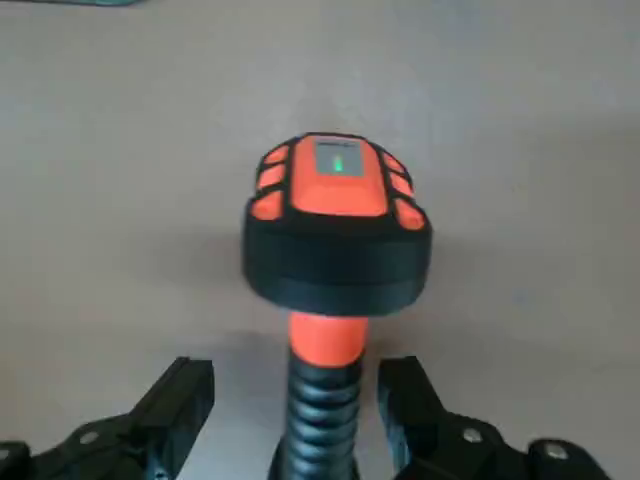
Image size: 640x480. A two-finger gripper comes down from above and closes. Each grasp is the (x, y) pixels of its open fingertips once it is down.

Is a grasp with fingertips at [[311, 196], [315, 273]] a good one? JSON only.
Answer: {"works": false, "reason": "too_narrow"}

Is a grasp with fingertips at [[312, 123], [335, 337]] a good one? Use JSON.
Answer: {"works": true}

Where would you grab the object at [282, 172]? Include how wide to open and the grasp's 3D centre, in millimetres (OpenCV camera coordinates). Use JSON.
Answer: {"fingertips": [[224, 219], [455, 207]], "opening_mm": 89, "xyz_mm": [6, -12, 149]}

